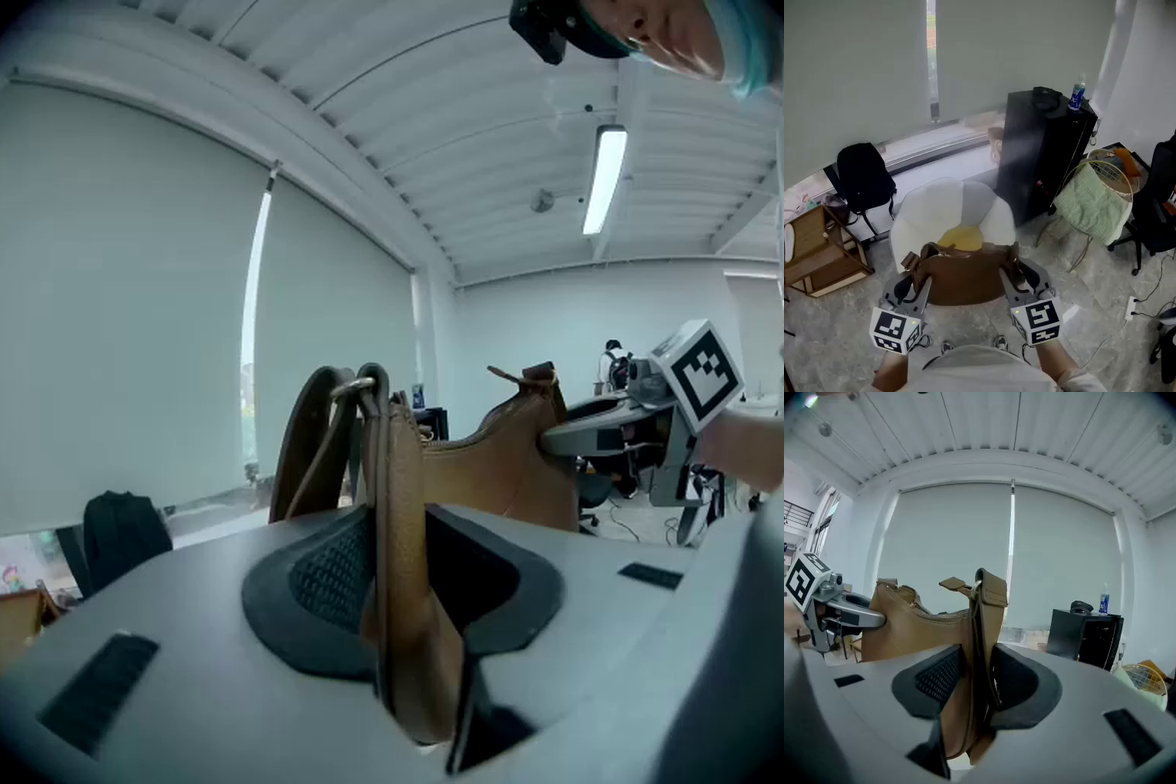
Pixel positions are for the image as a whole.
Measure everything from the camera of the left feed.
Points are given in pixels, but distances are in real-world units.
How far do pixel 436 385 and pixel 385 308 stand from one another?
0.969 meters

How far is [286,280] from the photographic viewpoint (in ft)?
3.825

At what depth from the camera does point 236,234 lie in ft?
2.939

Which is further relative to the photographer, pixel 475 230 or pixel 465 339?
pixel 465 339

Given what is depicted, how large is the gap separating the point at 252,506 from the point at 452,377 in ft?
8.083

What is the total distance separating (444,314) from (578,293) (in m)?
1.955

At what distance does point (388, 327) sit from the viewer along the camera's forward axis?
6.673 feet

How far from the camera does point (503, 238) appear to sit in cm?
232.3

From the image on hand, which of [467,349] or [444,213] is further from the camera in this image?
[467,349]

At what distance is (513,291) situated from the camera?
292.9 cm

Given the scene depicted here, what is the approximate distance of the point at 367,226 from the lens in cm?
170.2

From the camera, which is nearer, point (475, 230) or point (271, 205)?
point (271, 205)

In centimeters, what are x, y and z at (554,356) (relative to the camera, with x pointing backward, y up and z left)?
(-269.6, 48.1, -219.2)

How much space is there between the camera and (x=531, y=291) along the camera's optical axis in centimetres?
280.8

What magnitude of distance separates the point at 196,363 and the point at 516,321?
11.307 feet

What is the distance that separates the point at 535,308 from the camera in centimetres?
279.9

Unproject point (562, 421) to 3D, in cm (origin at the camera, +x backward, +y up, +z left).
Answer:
(-19.4, -3.0, -16.7)

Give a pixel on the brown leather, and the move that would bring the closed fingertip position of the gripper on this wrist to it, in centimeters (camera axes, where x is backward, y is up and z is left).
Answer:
(400,538), offset (2.8, -0.6, 0.8)
